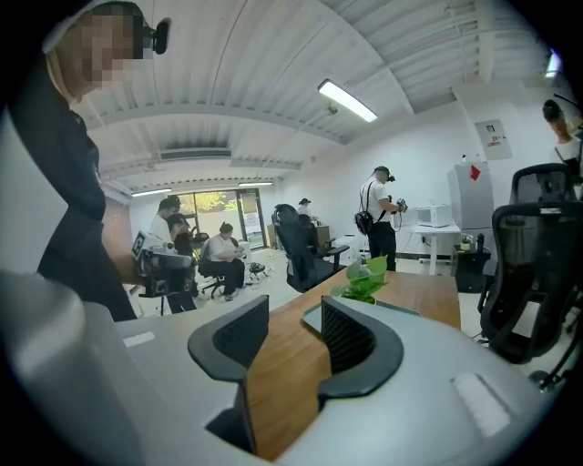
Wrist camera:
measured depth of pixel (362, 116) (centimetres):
158.6
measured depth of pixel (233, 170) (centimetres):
397.9
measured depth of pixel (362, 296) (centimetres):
34.3
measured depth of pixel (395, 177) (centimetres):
219.2
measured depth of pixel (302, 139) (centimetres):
287.1
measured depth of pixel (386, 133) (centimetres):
209.3
